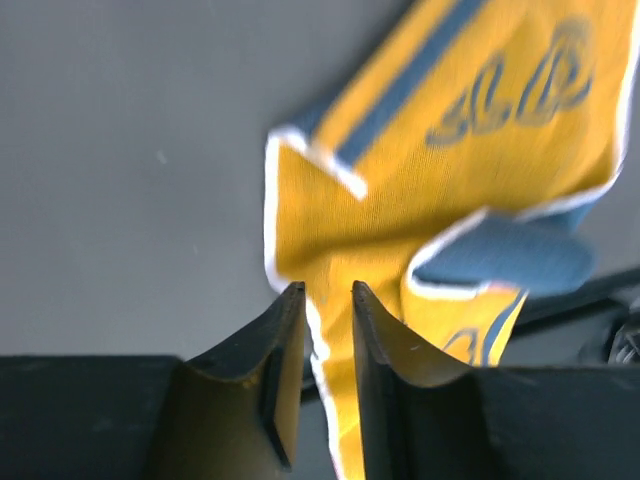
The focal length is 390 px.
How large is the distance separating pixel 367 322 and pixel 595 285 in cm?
32.5

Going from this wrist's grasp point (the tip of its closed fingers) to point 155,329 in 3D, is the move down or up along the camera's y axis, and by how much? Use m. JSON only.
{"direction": "down", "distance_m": 0.032}

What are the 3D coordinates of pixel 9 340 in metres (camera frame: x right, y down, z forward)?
(-0.164, 0.052, 0.201)

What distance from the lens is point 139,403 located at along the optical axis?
0.104ft

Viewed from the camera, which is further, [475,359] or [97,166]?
[475,359]

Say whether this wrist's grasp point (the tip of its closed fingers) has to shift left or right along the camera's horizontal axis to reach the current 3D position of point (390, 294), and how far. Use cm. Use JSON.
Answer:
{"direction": "right", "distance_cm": 3.9}

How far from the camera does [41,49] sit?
0.159 m

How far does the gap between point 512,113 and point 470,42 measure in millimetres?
72

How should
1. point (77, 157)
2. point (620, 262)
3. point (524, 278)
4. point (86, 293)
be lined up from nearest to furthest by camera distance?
point (77, 157)
point (86, 293)
point (524, 278)
point (620, 262)

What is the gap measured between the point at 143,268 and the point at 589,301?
14.18 inches

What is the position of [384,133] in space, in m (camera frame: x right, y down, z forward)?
(0.029, -0.052, 0.190)

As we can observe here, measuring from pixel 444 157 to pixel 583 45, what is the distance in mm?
105

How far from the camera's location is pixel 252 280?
0.755 feet

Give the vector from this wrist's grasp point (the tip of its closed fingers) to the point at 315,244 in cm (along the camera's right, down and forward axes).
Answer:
(-0.7, -1.7, 7.9)

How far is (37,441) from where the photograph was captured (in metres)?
0.030

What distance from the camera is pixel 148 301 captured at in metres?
0.216

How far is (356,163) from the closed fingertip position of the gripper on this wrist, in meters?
0.072

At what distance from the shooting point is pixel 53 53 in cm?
16.1

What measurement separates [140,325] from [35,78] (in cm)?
13.1

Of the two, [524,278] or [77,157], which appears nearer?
[77,157]

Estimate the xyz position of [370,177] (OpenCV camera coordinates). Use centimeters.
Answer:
(2.2, -3.1, 19.4)

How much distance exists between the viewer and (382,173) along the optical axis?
0.195m

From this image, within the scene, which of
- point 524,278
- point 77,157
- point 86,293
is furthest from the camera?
point 524,278

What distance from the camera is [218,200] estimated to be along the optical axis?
0.675 feet

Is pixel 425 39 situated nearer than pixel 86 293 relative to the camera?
Yes

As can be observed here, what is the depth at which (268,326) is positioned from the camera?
97 mm

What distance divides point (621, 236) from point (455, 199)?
179 millimetres
